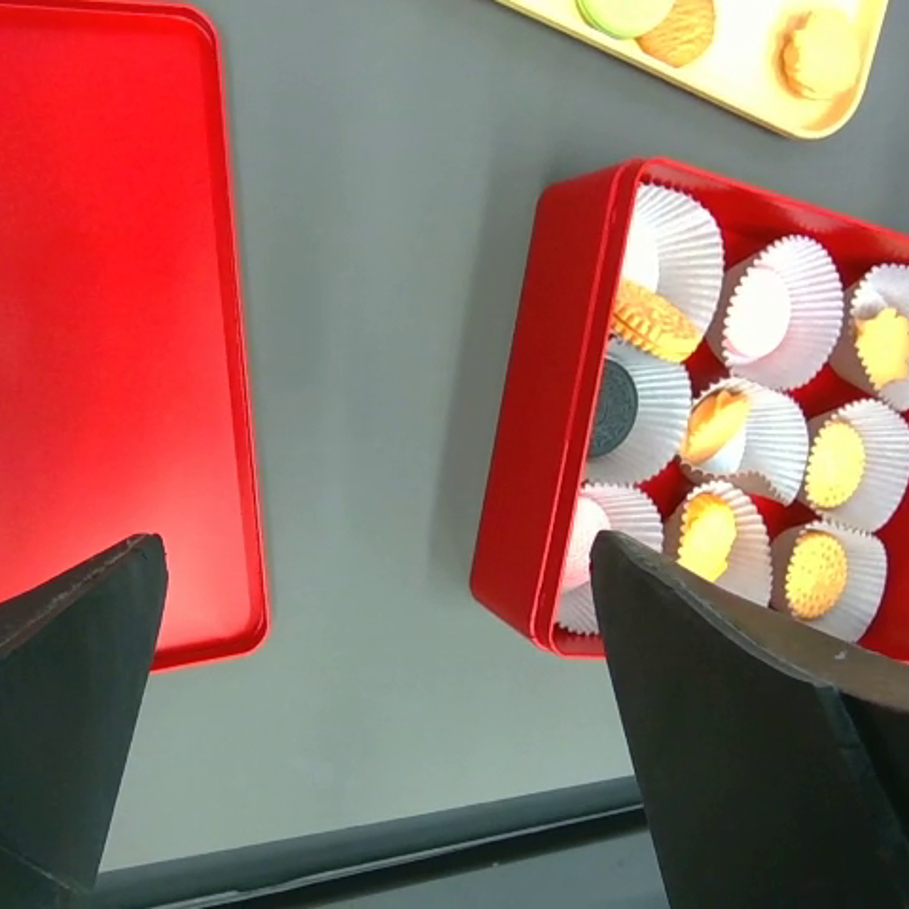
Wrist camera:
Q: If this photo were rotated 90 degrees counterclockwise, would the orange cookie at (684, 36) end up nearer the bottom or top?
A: top
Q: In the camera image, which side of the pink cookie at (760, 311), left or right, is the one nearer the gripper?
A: left
